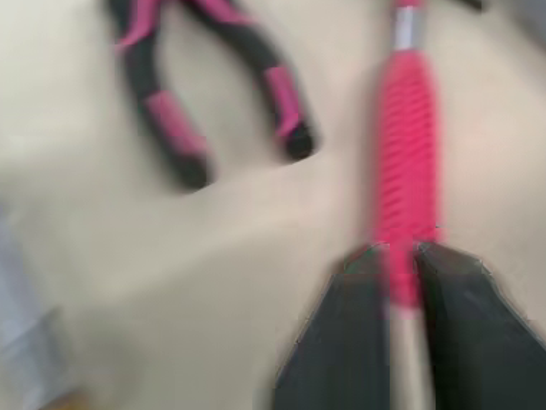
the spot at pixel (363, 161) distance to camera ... 17.7 cm
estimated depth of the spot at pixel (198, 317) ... 14.7 cm
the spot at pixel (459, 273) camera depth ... 7.7 cm
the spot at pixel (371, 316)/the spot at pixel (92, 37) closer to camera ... the spot at pixel (371, 316)
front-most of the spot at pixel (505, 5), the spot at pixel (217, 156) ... the spot at pixel (217, 156)
